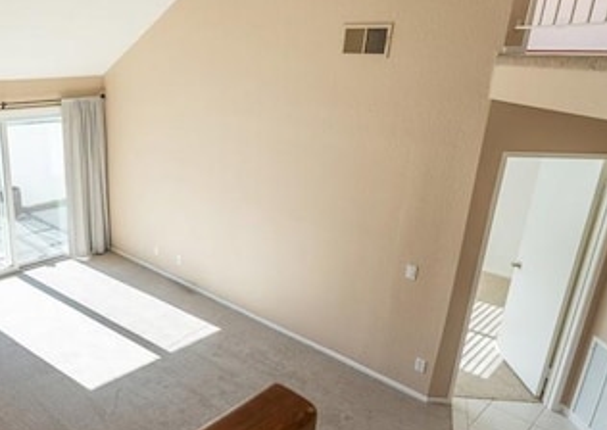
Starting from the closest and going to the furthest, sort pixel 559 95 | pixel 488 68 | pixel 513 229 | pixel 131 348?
pixel 559 95 < pixel 488 68 < pixel 131 348 < pixel 513 229

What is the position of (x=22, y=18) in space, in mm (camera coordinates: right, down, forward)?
(-2395, -1687, 4193)

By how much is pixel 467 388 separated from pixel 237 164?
282 centimetres

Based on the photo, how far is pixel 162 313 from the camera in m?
5.34

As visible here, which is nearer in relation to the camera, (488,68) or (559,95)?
(559,95)

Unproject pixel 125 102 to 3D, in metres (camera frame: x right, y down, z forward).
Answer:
(-2.11, -1.33, 6.05)

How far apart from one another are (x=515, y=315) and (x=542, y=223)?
0.87 metres

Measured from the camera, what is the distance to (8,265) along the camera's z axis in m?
5.83

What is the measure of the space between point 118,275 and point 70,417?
8.47 feet

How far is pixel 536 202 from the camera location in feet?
16.7

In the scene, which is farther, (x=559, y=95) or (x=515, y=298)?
(x=515, y=298)

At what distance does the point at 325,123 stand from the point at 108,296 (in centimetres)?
298

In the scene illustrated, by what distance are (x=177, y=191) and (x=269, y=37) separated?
6.63 feet

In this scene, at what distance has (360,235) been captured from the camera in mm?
4564

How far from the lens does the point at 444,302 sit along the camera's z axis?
4282 millimetres

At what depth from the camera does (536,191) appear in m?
5.11

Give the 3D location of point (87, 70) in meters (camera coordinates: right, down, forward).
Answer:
(-2.53, -1.70, 5.89)

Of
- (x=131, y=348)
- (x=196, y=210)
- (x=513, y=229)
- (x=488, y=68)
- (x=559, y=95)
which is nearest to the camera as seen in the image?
(x=559, y=95)

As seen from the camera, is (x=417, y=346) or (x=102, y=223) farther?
(x=102, y=223)

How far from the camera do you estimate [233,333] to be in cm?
514

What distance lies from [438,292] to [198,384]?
6.59ft

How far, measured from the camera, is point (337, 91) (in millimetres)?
4437

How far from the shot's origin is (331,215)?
4.68m
